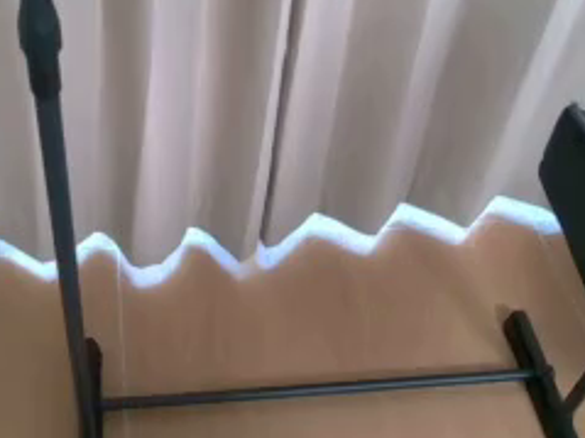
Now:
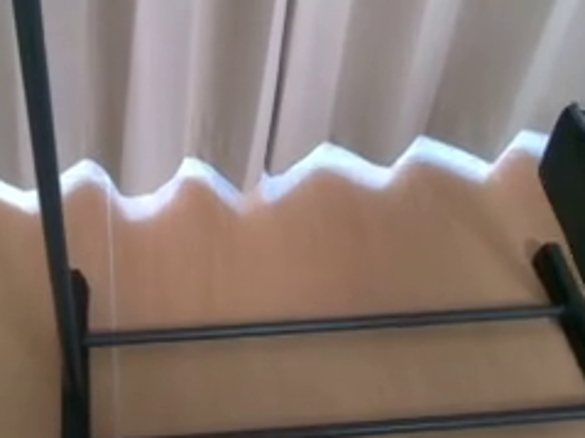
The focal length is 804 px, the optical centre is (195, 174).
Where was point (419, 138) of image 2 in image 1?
[401, 205]
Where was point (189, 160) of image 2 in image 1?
[193, 230]
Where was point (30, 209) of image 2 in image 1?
[49, 277]
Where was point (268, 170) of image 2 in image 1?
[263, 240]
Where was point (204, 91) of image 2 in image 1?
[205, 177]
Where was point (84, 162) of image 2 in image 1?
[97, 235]
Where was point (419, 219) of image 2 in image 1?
[402, 286]
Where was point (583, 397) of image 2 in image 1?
out of view
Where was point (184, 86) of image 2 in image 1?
[188, 173]
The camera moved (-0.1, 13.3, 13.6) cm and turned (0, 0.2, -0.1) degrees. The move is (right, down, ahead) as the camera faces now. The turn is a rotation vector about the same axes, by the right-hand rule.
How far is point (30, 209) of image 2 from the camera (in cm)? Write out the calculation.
Same point in image 1: (49, 277)
Lens distortion: small
With the camera's turn undone = (49, 277) rotated by (0, -0.2, 0.1) degrees = (46, 277)
Disparity in y = 277 - 209 = 68 px
Pixels from centre = 277 - 174 = 103 px
Depth = (focal length * move down - pixels from centre * move ahead) / disparity = (804 * 13.3 - 103 * 13.6) / 68 = (10693.2 - 1400.8) / 68 = 9292.4 / 68 = 136.7 cm
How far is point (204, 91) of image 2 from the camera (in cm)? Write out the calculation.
Same point in image 1: (205, 177)
Lens distortion: small
With the camera's turn undone = (205, 177) rotated by (0, -0.2, 0.1) degrees = (202, 177)
Disparity in y = 177 - 91 = 86 px
Pixels from centre = 177 - 174 = 3 px
Depth = (focal length * move down - pixels from centre * move ahead) / disparity = (804 * 13.3 - 3 * 13.6) / 86 = (10693.2 - 40.8) / 86 = 10652.4 / 86 = 123.9 cm
